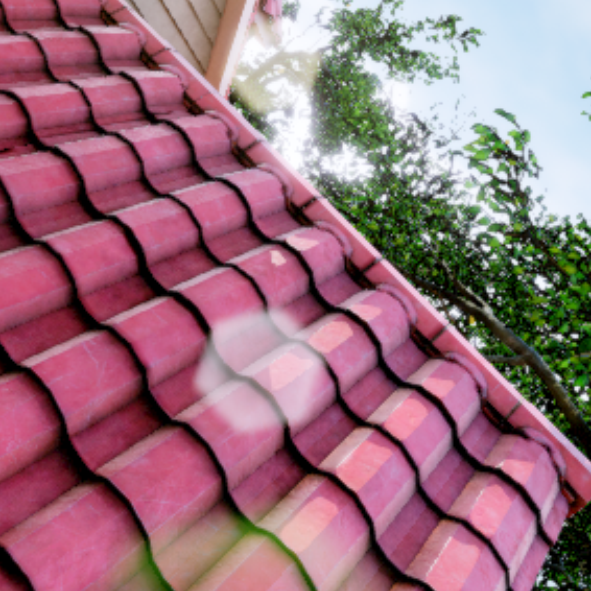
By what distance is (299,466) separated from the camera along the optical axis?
3180mm

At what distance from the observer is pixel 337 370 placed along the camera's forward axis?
138 inches

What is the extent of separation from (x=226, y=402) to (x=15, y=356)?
93cm

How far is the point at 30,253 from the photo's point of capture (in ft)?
10.1

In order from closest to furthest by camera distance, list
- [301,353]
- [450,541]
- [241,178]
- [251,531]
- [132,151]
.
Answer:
[251,531], [450,541], [301,353], [132,151], [241,178]

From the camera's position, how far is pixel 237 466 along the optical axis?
2936mm

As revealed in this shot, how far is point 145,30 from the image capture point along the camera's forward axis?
4646 millimetres

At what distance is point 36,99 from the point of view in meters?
3.66

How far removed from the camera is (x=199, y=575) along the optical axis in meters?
2.67

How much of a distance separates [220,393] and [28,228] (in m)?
1.24

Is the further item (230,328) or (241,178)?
(241,178)

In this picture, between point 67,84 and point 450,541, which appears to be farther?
point 67,84

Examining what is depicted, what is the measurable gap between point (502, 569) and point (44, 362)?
222 cm

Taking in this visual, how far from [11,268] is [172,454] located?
1091mm

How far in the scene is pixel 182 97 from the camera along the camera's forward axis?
4482mm

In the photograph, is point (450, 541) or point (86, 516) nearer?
point (86, 516)

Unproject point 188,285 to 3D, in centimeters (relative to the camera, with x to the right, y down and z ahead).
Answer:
(-55, -7, 341)

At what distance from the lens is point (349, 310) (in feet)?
12.5

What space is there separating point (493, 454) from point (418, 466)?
0.59 metres

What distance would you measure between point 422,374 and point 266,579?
153 centimetres

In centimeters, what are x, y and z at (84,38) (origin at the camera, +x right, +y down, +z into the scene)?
(-143, -174, 426)

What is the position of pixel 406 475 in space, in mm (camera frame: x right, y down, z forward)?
(510, 816, 3327)

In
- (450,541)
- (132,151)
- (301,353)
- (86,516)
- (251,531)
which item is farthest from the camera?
(132,151)
